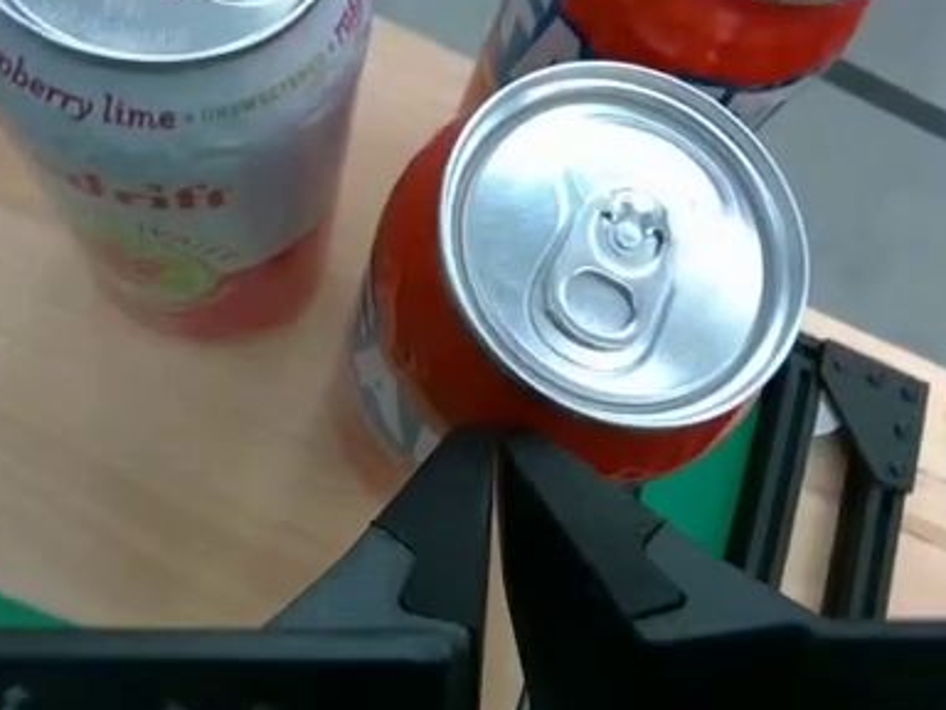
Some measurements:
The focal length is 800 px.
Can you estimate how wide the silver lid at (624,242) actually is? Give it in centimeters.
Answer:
5.3
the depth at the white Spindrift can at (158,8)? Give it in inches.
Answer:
4.2
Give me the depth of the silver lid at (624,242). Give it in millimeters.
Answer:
109
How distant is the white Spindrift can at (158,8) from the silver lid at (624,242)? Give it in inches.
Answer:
2.7
